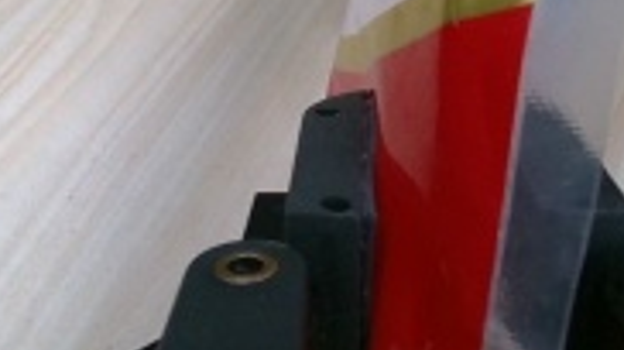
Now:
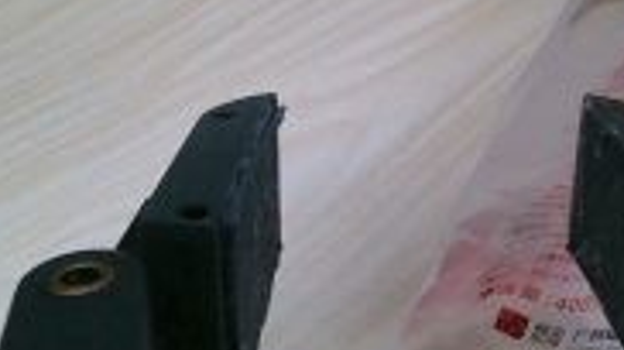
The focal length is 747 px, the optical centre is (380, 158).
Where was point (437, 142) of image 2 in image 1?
[12, 289]
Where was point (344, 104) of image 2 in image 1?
out of view
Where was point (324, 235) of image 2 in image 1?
out of view
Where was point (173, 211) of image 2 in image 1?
on the gripper
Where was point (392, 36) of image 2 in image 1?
out of view
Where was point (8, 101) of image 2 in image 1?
out of view
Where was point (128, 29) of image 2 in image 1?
out of view
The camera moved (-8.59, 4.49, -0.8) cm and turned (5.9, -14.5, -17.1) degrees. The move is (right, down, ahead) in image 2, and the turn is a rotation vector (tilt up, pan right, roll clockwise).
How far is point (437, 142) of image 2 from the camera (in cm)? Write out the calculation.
In image 1: (12, 289)
Lens distortion: small
Corrected for the turn = (12, 289) rotated by (-5.9, 14.5, 17.1) degrees = (188, 274)
Disparity in x = 188 - 437 = -249 px
Pixels from centre = 188 - 380 = -192 px
Depth = (focal length * move right - pixels from centre * move ahead) / disparity = (747 * (-8.59) - (-192) * (-0.8)) / (-249) = (-6416.73 - 153.6) / (-249) = -6570.33 / (-249) = 26.4 cm
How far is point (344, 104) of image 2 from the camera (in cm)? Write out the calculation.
In image 1: out of view, so can't triangulate
Depth by eye ≈ 26.4 cm
